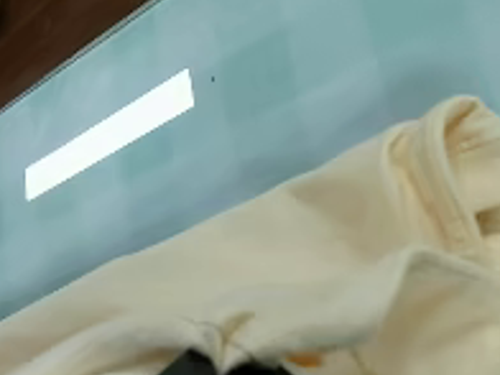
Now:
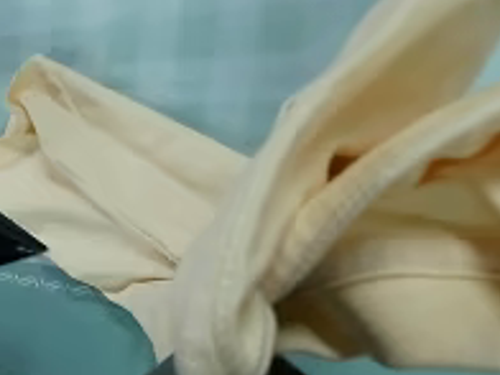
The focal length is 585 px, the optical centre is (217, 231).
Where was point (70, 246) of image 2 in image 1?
out of view
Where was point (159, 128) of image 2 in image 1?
out of view
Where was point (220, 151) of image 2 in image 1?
out of view
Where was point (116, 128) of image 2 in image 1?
out of view
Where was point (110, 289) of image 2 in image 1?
out of view
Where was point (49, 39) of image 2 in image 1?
out of view
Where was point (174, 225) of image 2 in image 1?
out of view
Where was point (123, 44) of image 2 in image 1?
out of view
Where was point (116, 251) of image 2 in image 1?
out of view
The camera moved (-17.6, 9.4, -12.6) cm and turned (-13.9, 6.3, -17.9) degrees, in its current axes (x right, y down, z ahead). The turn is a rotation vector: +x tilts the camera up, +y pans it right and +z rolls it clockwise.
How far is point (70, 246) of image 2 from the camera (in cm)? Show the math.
In image 1: out of view, so can't triangulate
Depth ≈ 51.6 cm
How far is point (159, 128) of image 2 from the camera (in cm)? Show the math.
In image 1: out of view, so can't triangulate
Depth ≈ 48.2 cm
